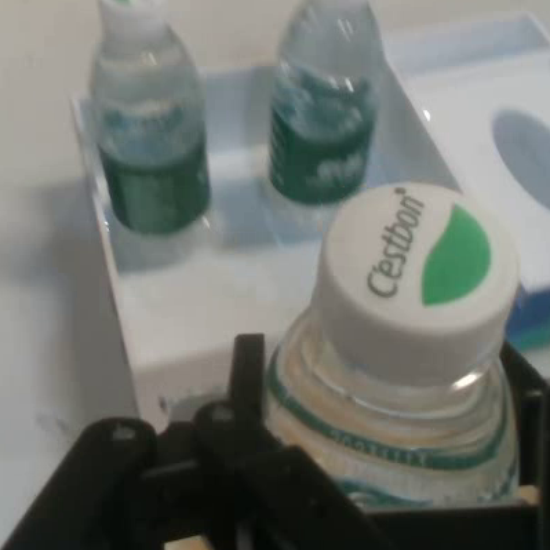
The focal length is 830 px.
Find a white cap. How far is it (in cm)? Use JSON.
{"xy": [415, 290], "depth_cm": 13.8}
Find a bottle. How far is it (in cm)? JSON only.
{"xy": [146, 93], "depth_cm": 39.9}
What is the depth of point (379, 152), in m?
0.536
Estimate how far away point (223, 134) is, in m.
0.545
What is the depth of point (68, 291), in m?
0.495
